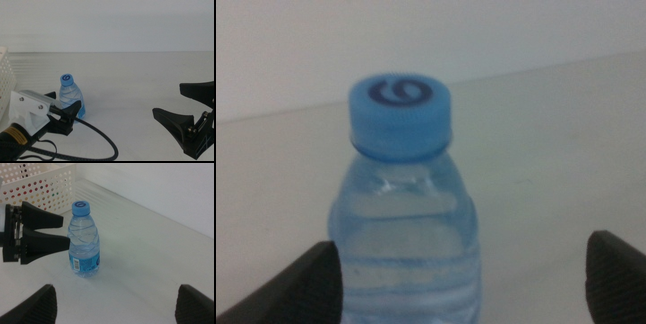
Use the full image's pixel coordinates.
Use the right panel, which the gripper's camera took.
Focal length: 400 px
In this photo, of pixel 606,29 and pixel 640,174, the more distant one is pixel 606,29.
Pixel 253,232 has a depth from the camera of 0.305m.
The camera's distance to pixel 471,23 comes out to 0.502m.
Of pixel 291,67 and pixel 502,272, nearest the camera position is pixel 502,272.
Looking through the camera, pixel 590,159 is about 0.402m away.
